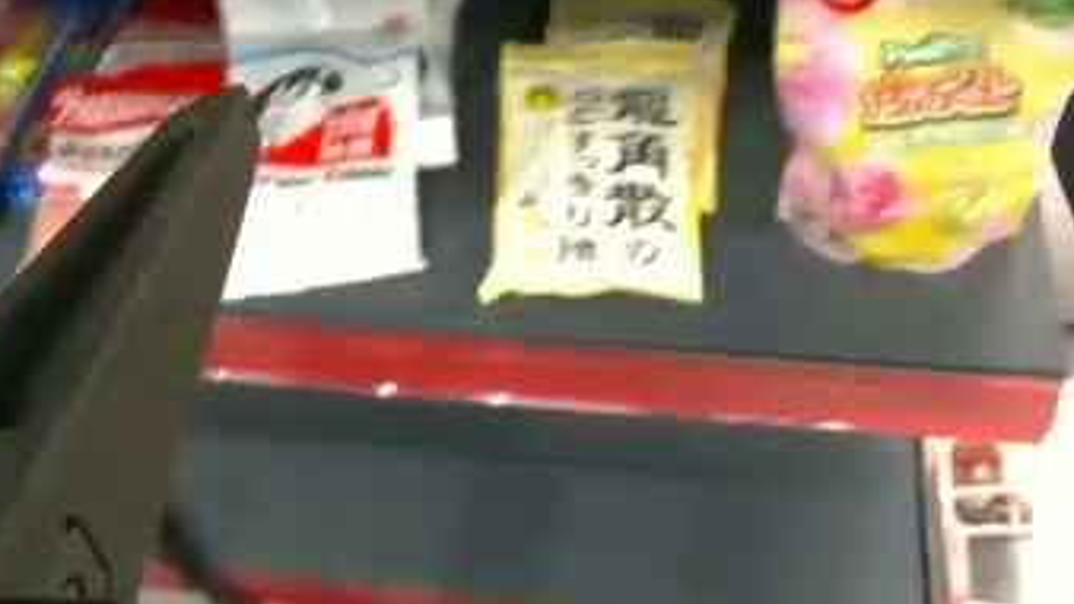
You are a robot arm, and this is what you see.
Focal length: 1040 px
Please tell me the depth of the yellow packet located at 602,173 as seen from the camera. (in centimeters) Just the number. 65.9
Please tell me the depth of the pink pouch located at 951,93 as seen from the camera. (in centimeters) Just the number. 54.5
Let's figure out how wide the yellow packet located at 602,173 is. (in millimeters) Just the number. 122
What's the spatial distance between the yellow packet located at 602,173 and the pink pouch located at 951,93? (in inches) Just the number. 8.6
